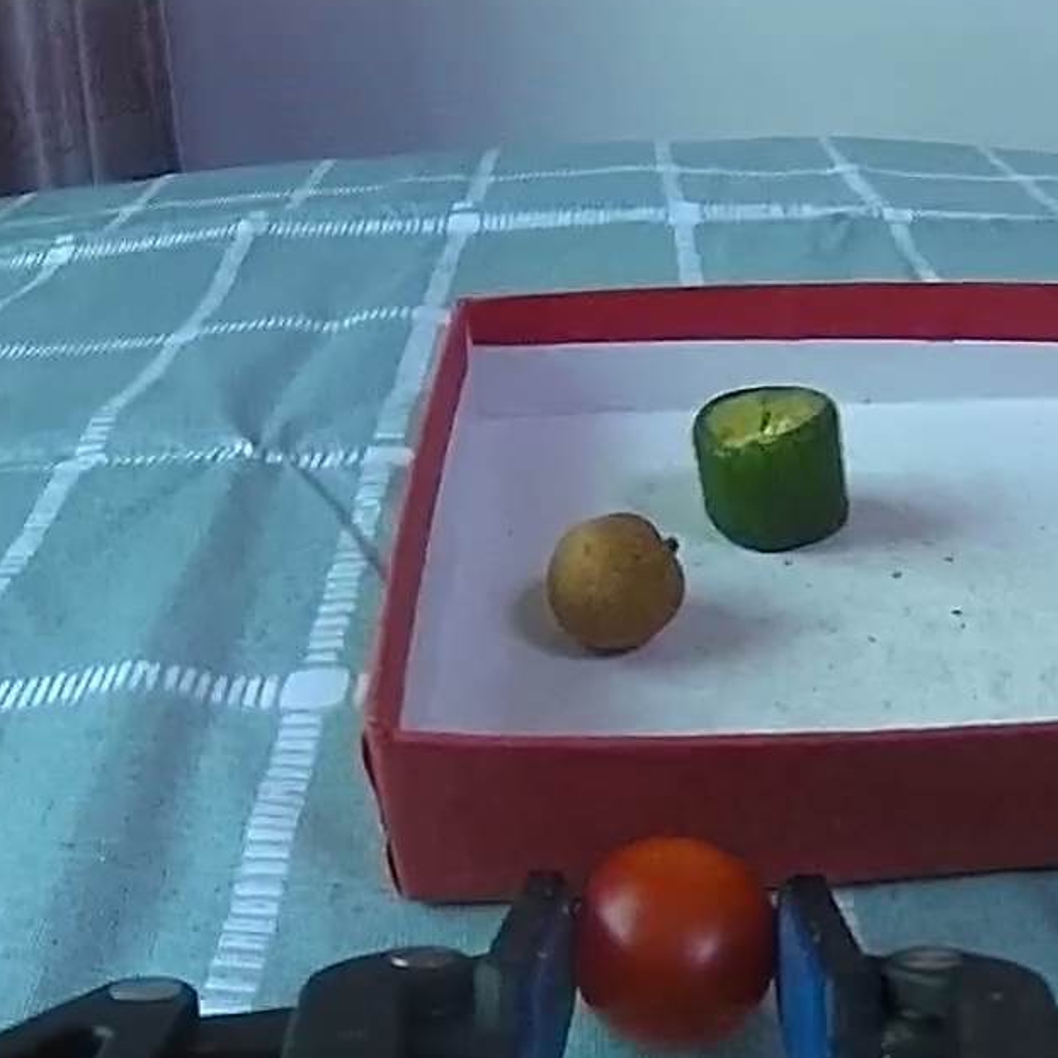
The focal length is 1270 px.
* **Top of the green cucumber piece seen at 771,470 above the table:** 3.2 centimetres
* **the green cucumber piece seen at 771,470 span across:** 3.1 centimetres
